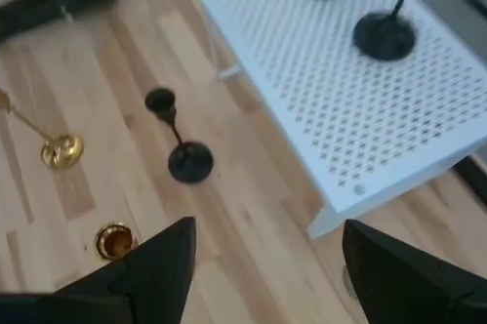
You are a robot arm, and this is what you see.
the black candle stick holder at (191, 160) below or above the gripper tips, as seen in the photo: above
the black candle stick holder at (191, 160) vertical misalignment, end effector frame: 8.8cm down
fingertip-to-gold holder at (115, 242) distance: 39.2cm
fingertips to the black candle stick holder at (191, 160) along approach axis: 35.0cm
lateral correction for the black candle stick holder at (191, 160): left
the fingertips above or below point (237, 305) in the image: above
